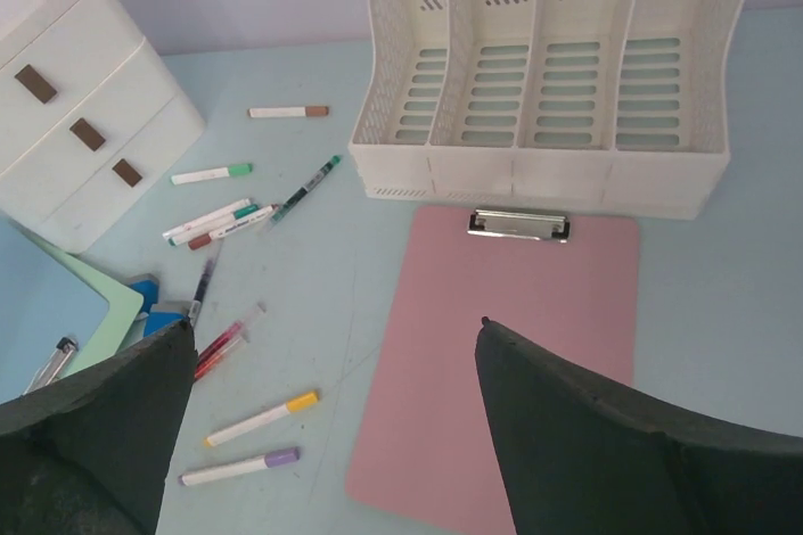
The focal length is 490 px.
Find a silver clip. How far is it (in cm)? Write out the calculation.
Position in the image: (539, 227)
Edge pixels: (469, 220), (570, 228)
Apparent size = √((570 − 469)² + (228 − 220)²) = 101 px
True size ≈ 9.7 cm
Distance = focal length × true size ÷ apparent size = 490 × 9.7 ÷ 101 = 47.1 cm
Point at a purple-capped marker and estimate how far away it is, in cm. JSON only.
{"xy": [277, 458], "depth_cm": 45.6}
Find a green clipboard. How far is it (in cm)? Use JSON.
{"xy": [123, 298], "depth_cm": 58.2}
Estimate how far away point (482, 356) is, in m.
0.141
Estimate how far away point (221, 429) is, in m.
0.495
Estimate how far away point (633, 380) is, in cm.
40.8
